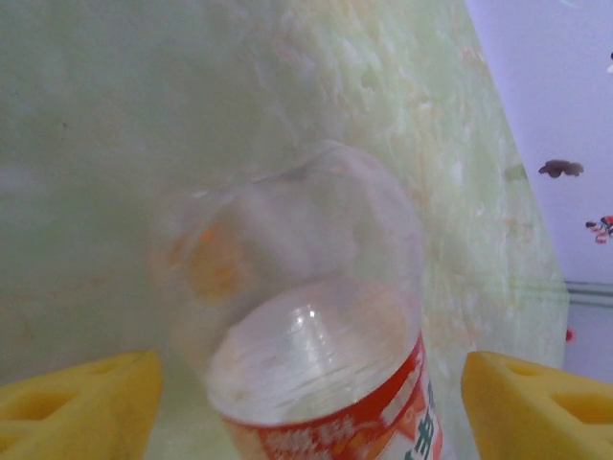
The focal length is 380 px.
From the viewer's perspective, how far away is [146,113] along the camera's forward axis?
0.100m

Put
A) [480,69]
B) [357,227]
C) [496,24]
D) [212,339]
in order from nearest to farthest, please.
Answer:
[212,339], [357,227], [480,69], [496,24]

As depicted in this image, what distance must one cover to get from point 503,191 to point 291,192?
26.7 cm

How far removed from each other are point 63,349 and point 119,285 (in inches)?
0.72

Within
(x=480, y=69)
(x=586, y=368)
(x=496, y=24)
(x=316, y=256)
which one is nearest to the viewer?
(x=316, y=256)

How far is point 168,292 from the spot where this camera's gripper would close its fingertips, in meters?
0.042

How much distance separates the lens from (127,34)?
0.316 feet

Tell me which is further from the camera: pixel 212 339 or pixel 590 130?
pixel 590 130

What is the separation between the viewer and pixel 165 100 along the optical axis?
104mm

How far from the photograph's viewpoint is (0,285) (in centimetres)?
7.7

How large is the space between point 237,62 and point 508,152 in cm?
30.6

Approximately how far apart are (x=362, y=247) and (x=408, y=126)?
0.079 m

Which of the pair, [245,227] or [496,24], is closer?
[245,227]

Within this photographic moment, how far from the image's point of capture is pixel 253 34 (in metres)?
0.127

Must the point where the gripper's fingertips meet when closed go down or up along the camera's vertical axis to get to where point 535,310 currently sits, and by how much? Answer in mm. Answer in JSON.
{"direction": "down", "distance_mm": 62}

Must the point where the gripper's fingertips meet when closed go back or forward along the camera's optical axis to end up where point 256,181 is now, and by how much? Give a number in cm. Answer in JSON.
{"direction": "forward", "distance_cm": 3.2}

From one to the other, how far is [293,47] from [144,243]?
3.62 inches

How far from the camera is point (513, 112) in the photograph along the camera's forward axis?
0.380m

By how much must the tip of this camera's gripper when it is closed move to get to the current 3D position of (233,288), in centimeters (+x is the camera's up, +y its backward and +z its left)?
(1.1, -2.4, 2.4)

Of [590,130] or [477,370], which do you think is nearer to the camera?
[477,370]

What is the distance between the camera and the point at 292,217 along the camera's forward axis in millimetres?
140

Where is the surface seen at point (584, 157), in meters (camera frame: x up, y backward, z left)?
(0.077, -0.400, -0.299)

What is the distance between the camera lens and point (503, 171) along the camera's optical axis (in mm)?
335

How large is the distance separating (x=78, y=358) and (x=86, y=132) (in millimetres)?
53

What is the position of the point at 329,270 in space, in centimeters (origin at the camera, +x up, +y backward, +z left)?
(-1.7, -15.5, -0.9)

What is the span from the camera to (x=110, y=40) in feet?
0.306

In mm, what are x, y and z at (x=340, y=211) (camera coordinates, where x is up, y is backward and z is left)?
(8, -161, -14)
